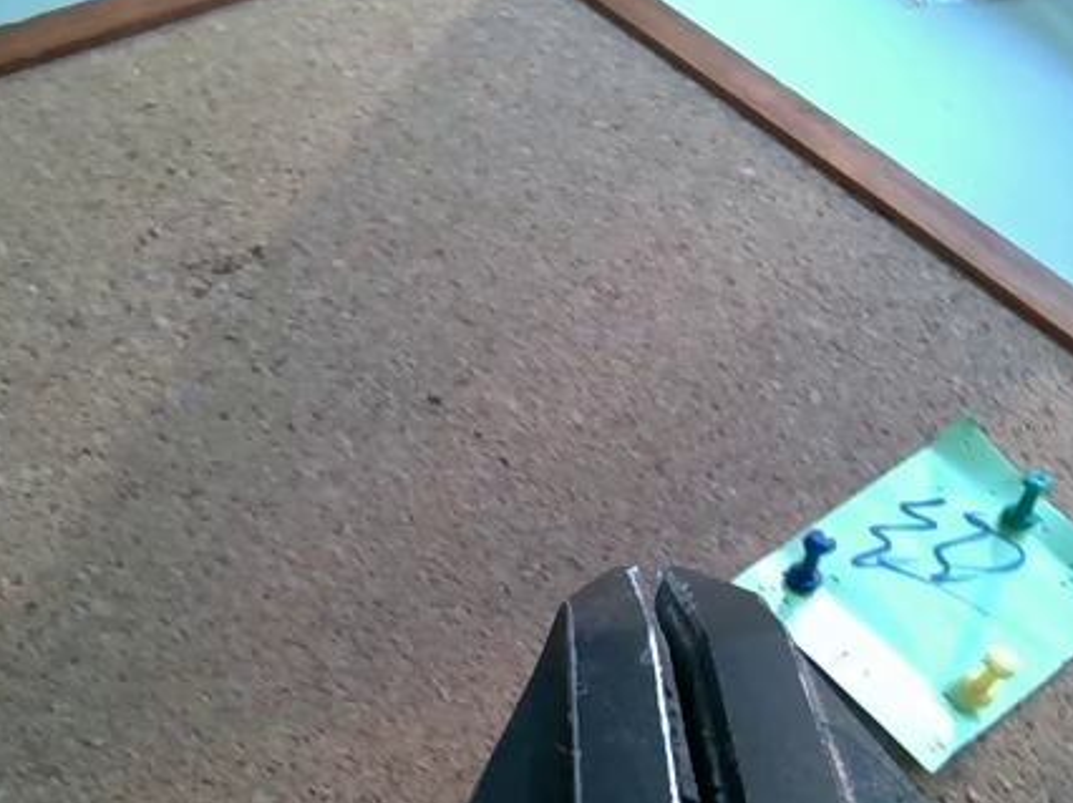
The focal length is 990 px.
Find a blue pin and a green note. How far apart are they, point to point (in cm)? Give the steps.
Blue pin: pixel (807, 565), depth ~ 20.0 cm
Green note: pixel (945, 587), depth ~ 20.5 cm
Difference in the image plane ~ 3.0 cm
Depth difference = 20.5 - 20.0 = 0.5 cm
Total distance = sqrt(difference in the image plane**2 + depth difference**2) = sqrt(3.0**2 + 0.5**2) = 3.0 cm
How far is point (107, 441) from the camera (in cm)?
20.5
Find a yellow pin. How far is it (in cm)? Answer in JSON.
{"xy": [983, 678], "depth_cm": 19.4}
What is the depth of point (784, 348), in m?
0.238
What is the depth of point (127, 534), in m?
0.194
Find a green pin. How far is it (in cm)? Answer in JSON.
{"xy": [1026, 494], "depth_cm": 21.5}
